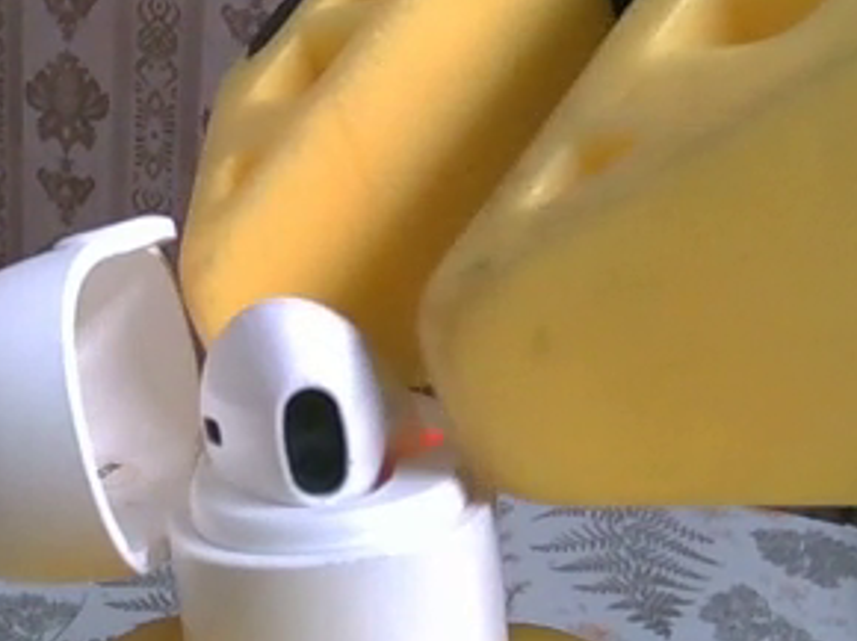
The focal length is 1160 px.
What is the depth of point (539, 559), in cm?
60.3
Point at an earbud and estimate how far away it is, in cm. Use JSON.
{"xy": [296, 403], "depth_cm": 6.7}
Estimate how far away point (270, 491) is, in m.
0.067
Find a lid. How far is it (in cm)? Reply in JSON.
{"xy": [45, 388], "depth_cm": 6.5}
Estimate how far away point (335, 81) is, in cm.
10.0
